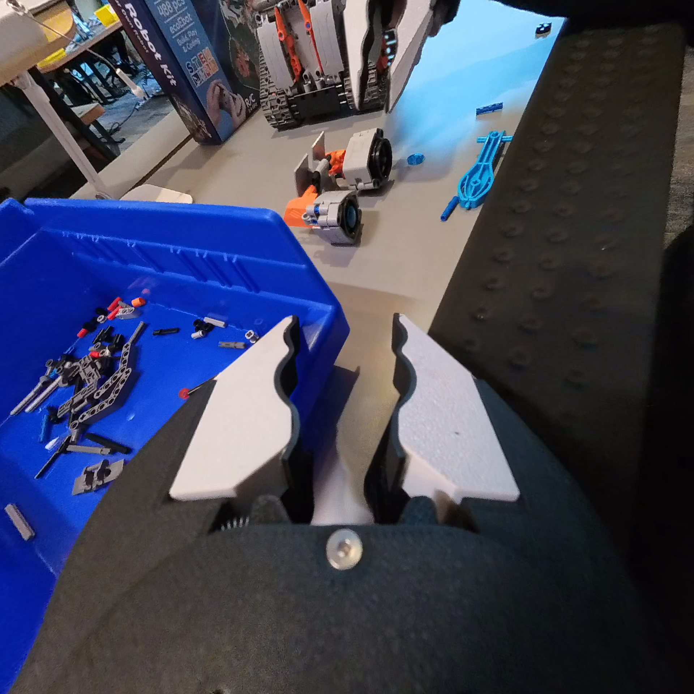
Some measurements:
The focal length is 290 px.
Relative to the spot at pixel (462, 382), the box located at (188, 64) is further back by 279 millimetres.
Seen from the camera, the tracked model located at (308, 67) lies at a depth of 343 millimetres.
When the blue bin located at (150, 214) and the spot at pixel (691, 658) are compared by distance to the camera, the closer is the spot at pixel (691, 658).
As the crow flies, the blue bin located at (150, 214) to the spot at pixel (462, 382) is 177 millimetres.
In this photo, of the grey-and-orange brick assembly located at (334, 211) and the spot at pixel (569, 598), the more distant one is the grey-and-orange brick assembly located at (334, 211).
